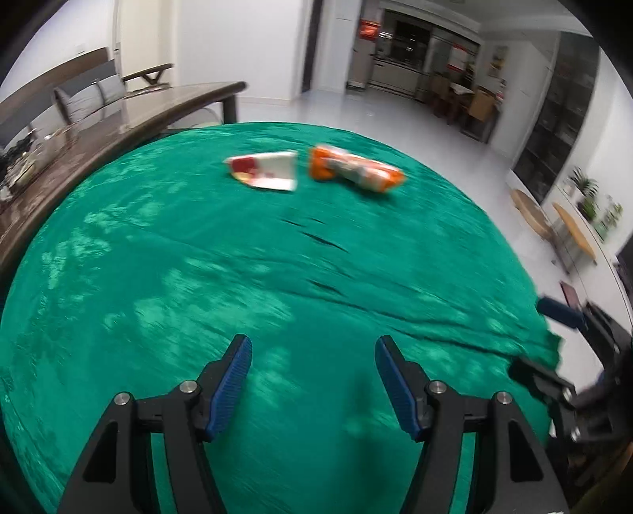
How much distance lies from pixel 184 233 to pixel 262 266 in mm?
84

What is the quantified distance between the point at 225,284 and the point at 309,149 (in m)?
0.248

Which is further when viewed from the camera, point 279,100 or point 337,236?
point 279,100

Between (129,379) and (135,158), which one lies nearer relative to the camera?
(129,379)

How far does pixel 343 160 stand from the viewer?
9.80 inches

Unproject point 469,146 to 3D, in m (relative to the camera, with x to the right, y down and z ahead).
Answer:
(1.940, -1.569, 2.231)

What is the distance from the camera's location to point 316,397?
0.414 feet

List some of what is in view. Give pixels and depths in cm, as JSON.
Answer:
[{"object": "orange wrapper", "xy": [356, 172], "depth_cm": 24.5}, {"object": "white-and-red carton", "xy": [264, 171], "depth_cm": 24.9}, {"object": "green cloth", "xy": [198, 277], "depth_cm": 16.6}]

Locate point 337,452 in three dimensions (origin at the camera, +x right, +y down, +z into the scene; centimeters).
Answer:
(1.4, 9.8, 10.7)

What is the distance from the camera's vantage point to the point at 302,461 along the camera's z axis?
0.102 meters

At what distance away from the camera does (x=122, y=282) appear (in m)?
0.154

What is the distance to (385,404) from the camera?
0.412 feet

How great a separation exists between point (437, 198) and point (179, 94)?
2.427 ft

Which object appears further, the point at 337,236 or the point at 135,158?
the point at 135,158

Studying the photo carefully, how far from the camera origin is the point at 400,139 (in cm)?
173.9

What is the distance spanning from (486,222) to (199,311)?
1.153 feet

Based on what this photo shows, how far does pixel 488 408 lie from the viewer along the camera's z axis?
61 millimetres

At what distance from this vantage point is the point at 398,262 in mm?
197
